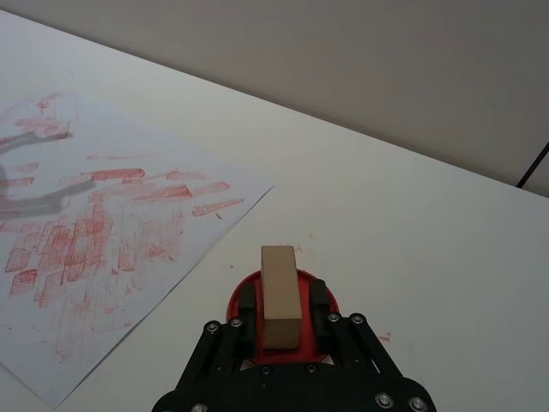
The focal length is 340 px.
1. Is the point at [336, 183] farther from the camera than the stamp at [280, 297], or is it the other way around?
The point at [336, 183]
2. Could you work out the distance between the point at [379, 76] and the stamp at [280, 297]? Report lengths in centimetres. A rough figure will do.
26 cm
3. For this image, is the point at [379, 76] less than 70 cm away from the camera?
Yes
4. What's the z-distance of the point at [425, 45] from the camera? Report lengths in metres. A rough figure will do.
0.29 m
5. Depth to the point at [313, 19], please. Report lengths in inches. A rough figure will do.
13 in
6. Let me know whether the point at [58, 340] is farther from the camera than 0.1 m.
Yes
